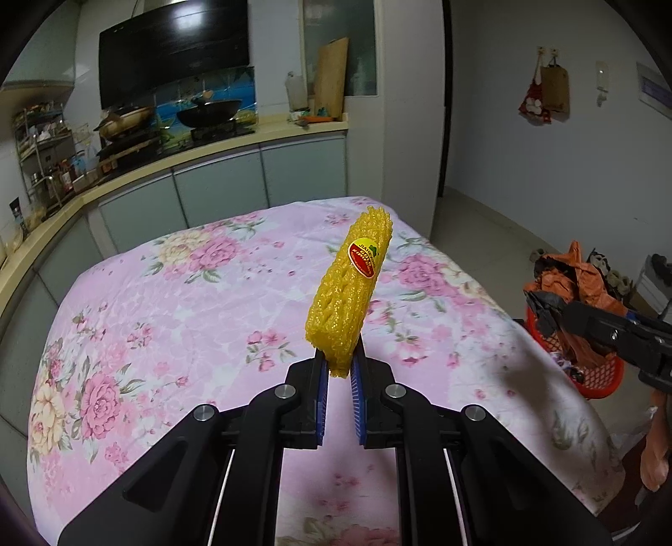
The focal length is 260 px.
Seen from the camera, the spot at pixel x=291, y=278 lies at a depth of 31.1 cm.
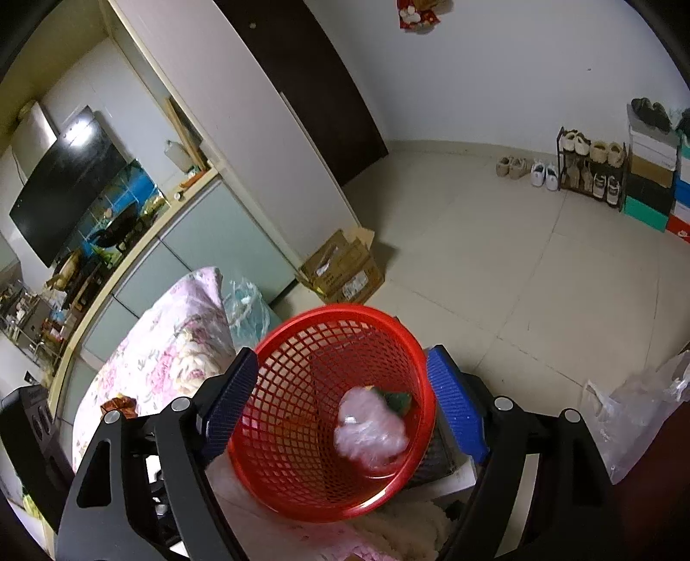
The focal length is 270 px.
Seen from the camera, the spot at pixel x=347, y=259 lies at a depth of 104.6 cm.
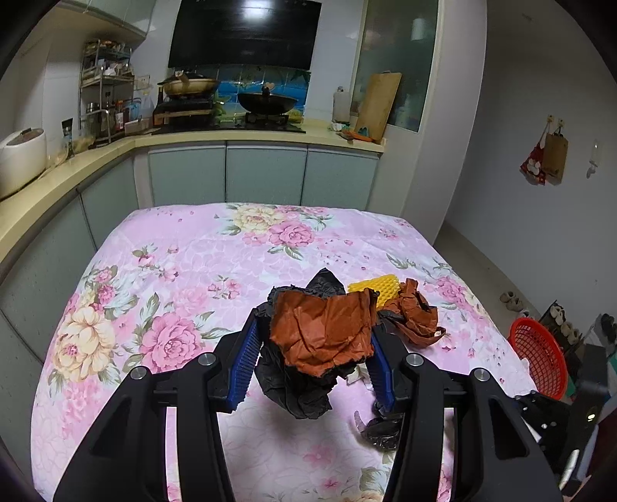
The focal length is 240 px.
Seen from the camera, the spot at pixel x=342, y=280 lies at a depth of 33.8 cm.
